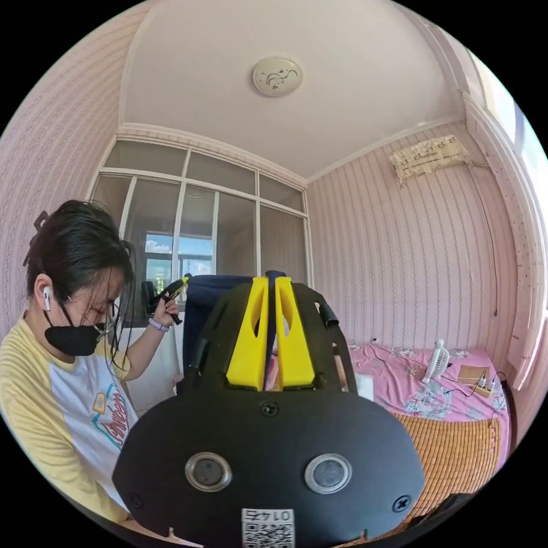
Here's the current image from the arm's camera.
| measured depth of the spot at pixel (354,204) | 192.8 cm |
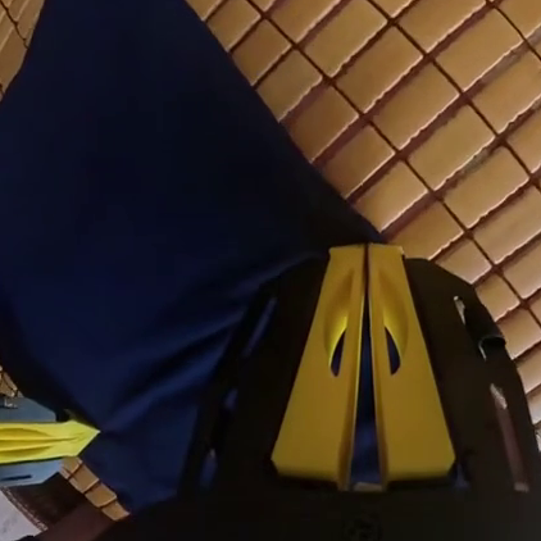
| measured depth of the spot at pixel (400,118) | 13.4 cm |
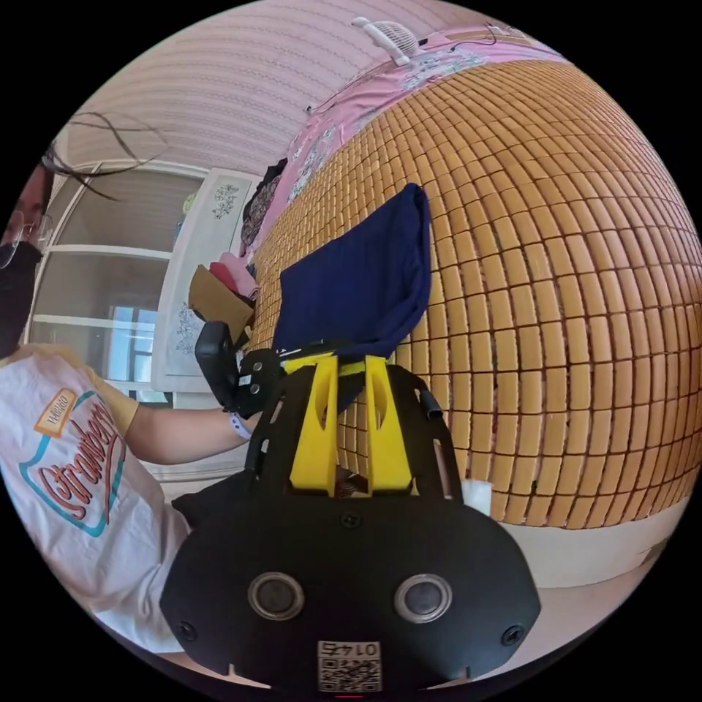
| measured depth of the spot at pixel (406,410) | 8.2 cm |
